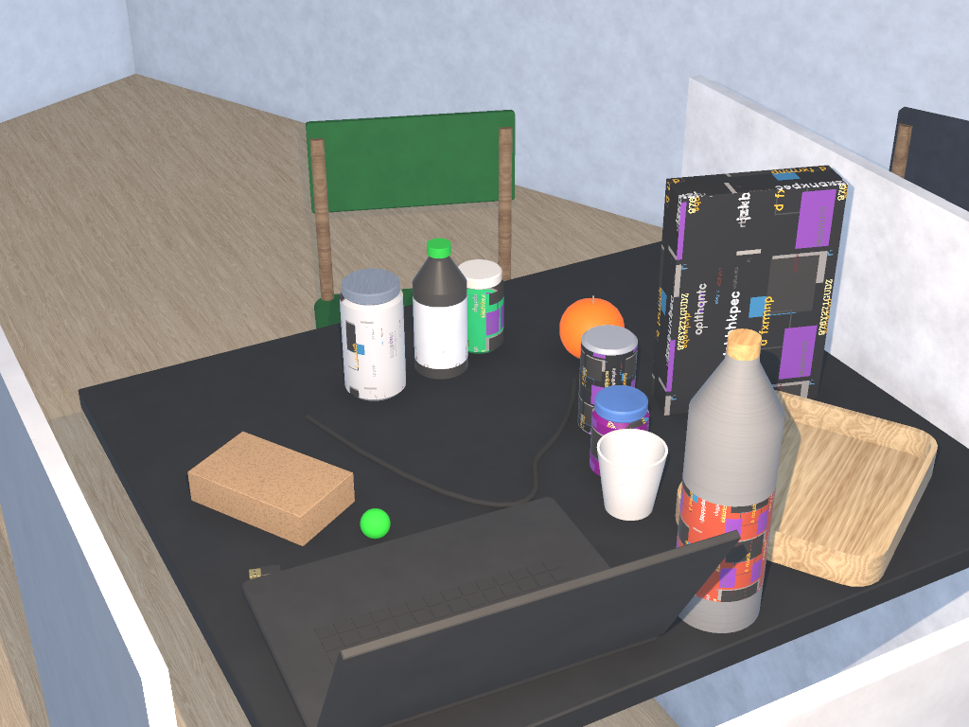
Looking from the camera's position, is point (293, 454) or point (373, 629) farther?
point (293, 454)

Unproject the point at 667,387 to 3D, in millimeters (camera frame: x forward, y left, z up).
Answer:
(1686, -221, -29)

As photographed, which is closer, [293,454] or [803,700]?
[803,700]

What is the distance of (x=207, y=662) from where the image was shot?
8.794 feet

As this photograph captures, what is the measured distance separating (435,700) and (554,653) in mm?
115

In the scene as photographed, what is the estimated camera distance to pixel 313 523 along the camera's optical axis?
1.50 meters

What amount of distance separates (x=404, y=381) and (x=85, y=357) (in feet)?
6.96

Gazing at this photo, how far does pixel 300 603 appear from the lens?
1.40 metres

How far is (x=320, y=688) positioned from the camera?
1294 mm

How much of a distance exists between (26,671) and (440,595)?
154.3 centimetres

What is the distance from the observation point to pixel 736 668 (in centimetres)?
230.6

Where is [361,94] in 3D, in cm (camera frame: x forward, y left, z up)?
(482.7, 42.6, 92.9)

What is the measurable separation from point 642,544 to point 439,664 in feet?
1.28

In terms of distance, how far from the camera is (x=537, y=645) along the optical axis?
122.8 cm

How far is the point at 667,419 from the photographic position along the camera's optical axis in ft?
5.58

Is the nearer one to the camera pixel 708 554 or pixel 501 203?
pixel 708 554

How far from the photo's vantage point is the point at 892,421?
1.63 metres
